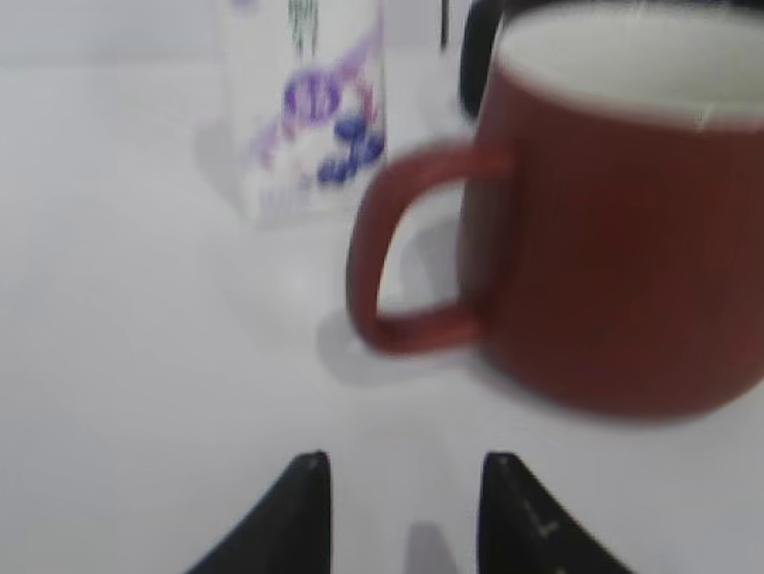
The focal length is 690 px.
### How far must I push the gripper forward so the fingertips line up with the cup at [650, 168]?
3.5 centimeters.

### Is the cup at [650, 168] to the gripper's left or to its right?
Right.

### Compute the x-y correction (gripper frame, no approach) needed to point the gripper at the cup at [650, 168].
4.8 centimeters right / 5.1 centimeters up.

